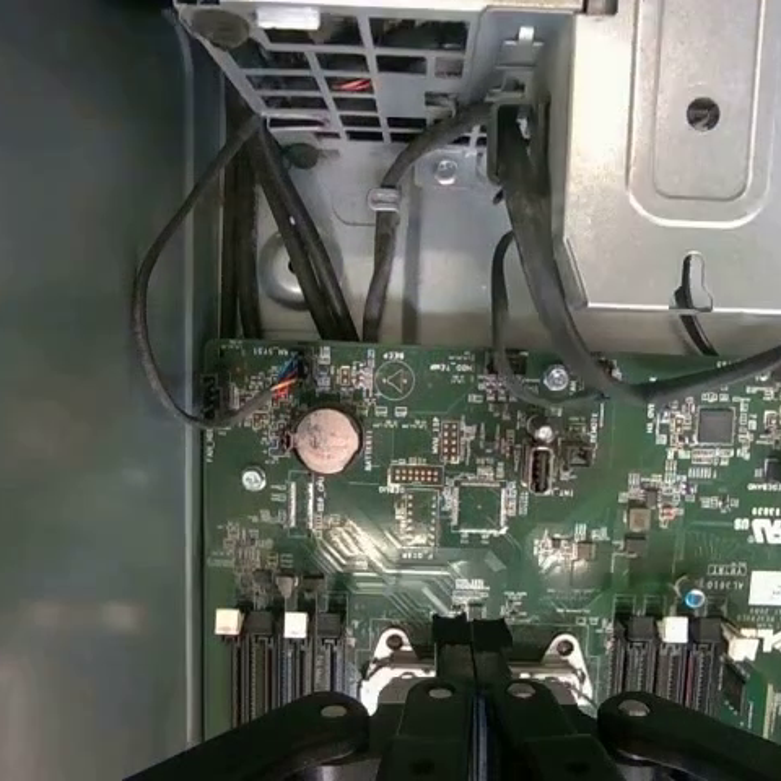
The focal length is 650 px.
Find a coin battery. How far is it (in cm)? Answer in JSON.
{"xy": [322, 436], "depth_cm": 19.9}
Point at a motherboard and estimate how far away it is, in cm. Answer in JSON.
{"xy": [402, 545], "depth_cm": 20.9}
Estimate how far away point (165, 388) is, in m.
0.168
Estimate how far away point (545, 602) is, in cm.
21.1
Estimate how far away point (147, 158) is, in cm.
16.2
